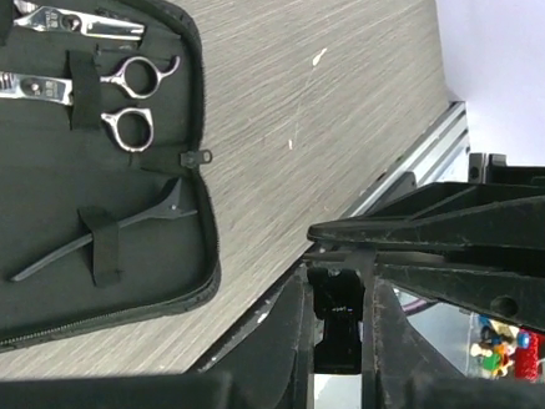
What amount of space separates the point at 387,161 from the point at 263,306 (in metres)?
0.25

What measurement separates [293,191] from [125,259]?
0.616 ft

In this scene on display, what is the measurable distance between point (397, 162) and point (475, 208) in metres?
0.44

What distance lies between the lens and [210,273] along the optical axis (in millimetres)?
358

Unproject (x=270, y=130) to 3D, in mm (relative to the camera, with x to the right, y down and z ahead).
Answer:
(0, -60, 445)

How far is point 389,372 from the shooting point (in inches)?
2.96

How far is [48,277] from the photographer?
300mm

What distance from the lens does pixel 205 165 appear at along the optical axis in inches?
15.39

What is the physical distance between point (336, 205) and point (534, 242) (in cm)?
34.5

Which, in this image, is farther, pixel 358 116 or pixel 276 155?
pixel 358 116

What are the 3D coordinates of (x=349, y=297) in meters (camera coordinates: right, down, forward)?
(0.019, 0.023, 0.129)

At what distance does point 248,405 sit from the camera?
46 millimetres

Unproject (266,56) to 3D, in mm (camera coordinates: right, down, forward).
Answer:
(-3, -117, 433)

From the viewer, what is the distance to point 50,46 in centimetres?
29.4

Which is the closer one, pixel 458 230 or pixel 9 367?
pixel 458 230

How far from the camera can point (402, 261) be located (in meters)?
0.21

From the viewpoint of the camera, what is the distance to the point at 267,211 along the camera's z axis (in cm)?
44.7

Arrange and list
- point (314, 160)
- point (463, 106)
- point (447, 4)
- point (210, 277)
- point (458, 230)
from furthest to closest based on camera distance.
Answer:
1. point (463, 106)
2. point (447, 4)
3. point (314, 160)
4. point (210, 277)
5. point (458, 230)

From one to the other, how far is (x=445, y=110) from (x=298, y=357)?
2.319 feet

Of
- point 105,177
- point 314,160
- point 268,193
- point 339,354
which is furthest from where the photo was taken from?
point 314,160

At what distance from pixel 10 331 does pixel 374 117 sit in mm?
407

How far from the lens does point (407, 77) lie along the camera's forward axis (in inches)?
24.82
